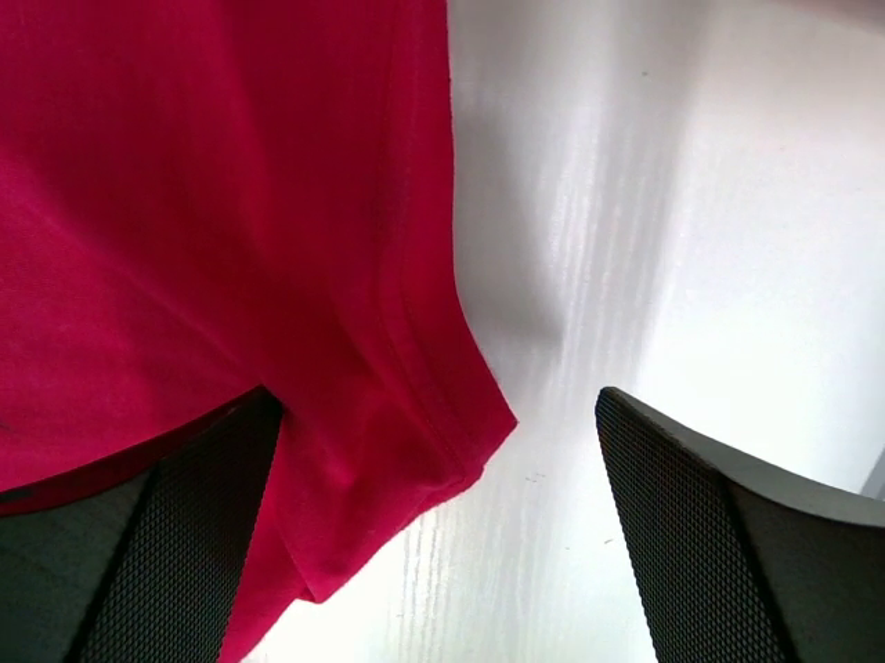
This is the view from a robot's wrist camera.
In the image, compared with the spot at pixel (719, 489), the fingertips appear higher.
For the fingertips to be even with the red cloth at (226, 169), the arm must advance 2.3 centimetres.
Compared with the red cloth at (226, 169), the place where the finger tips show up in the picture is lower.
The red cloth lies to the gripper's left.
